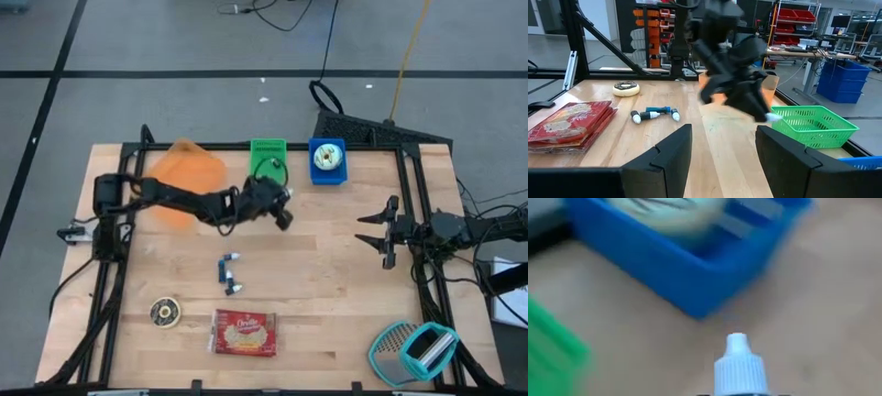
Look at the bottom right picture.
Find the depth of point (823, 286). [cm]
29.0 cm
Estimate the distance between the camera and point (683, 364). [cm]
22.3 cm
What depth does the camera see point (695, 272) at in cm?
21.5 cm
How far is point (639, 221) from me, looking through this camera in cm?
22.5 cm
How far off is point (535, 352) from whoever took this picture in cm?
18.7 cm
Compute the depth of point (843, 327) in camera coordinates. [cm]
25.9 cm
Tell me how far into the scene point (803, 358) sits, measured from the camera. [cm]
23.5 cm
